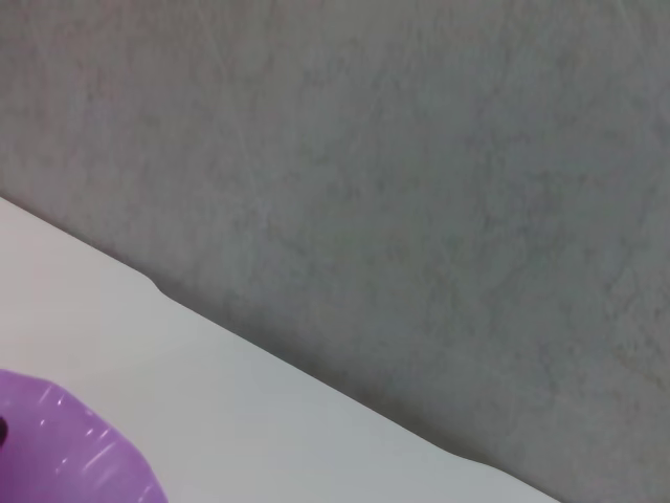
Camera distance of the surface at 274,108?
A: 37.4 centimeters
B: 62.2 centimeters
C: 103.3 centimeters
B: 62.2 centimeters
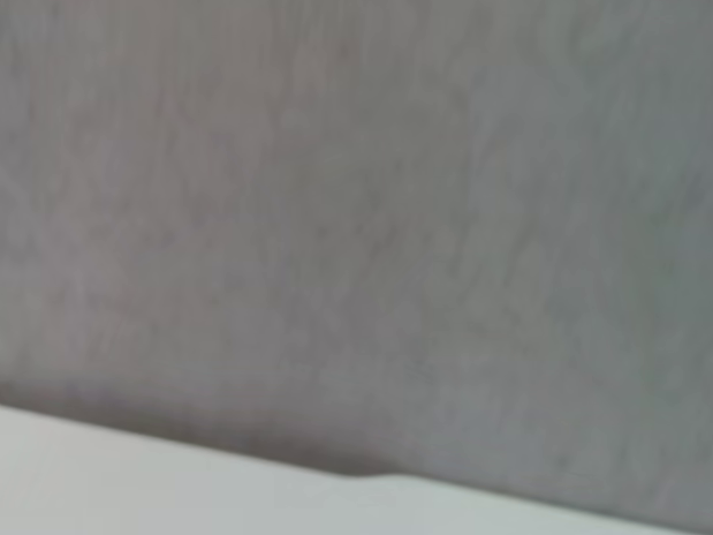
Camera distance of the surface at 112,438?
A: 57.3 centimeters
B: 38.0 centimeters
A: 57.3 centimeters
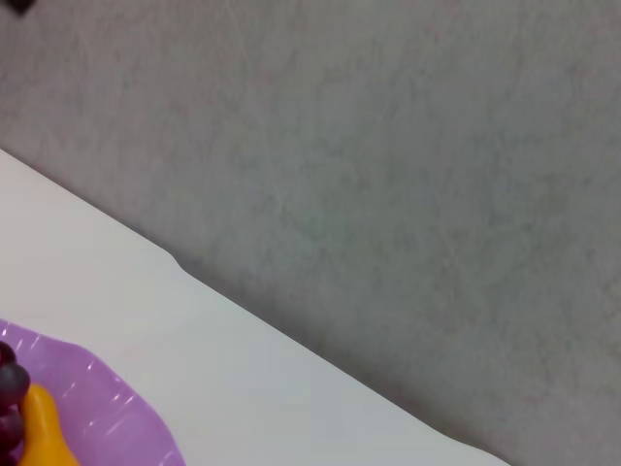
Camera distance of the surface at 120,210?
A: 72.5 centimeters
B: 48.5 centimeters
A: 72.5 centimeters
